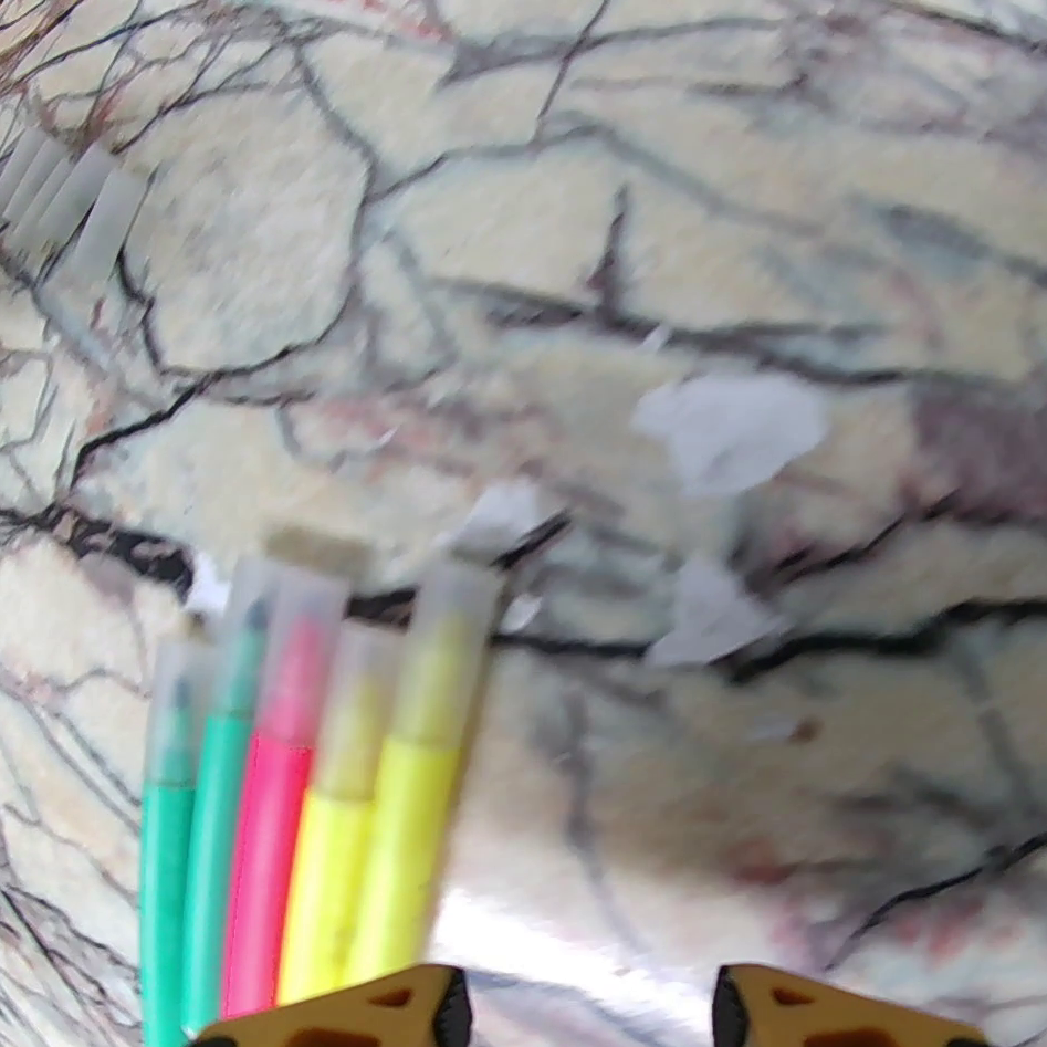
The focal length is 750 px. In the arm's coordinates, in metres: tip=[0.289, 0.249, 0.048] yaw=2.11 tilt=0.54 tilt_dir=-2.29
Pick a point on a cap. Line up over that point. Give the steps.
Cap: at (368, 655)
Going straight down, the gripper lands at: (653, 832)
Error right in the image ≈ -0.056 m
Error up in the image ≈ 0.035 m
Image right, in the arm's axes = (cos(yaw), sin(yaw)) = (cos(2.11), sin(2.11)) = (-0.513, 0.858)
Image up, in the arm's axes = (-sin(yaw), cos(yaw)) = (-0.858, -0.513)
Move = error right × image right + error up × image up = -0.056 × (-0.513, 0.858) + 0.035 × (-0.858, -0.513) = (-0.001, -0.066) m
New position = tip + move = (0.289, 0.249) + (-0.001, -0.066) = (0.288, 0.183) m
Length of the move = √((-0.001)² + (-0.066)²) = 0.066 m
Lined up before moving (within 0.02 m)? 0.066 ≥ 0.02, so no
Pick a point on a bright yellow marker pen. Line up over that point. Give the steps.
Bright yellow marker pen: at (334, 835)
Going straight down, the gripper lands at: (653, 832)
Error right in the image ≈ -0.063 m
Error up in the image ≈ -0.002 m
Image right, in the arm's axes = (cos(yaw), sin(yaw)) = (cos(2.11), sin(2.11)) = (-0.513, 0.858)
Image up, in the arm's axes = (-sin(yaw), cos(yaw)) = (-0.858, -0.513)
Move = error right × image right + error up × image up = -0.063 × (-0.513, 0.858) + (-0.002) × (-0.858, -0.513) = (0.034, -0.053) m
New position = tip + move = (0.289, 0.249) + (0.034, -0.053) = (0.323, 0.196) m
Length of the move = √(0.034² + (-0.053)²) = 0.063 m
Lined up before moving (within 0.02 m)? 0.063 ≥ 0.02, so no
